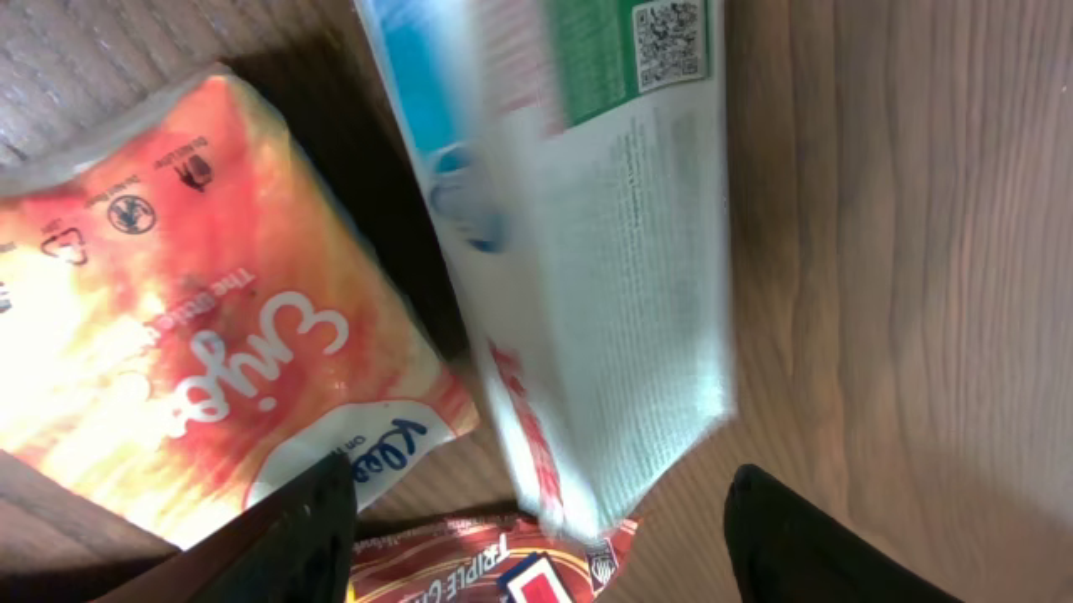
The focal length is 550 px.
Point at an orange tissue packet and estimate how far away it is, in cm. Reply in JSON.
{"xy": [202, 319], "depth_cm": 7.5}
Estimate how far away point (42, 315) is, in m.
0.069
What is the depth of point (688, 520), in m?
0.193
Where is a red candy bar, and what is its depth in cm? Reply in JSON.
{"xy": [502, 573], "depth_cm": 14.2}
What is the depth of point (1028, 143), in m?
0.175
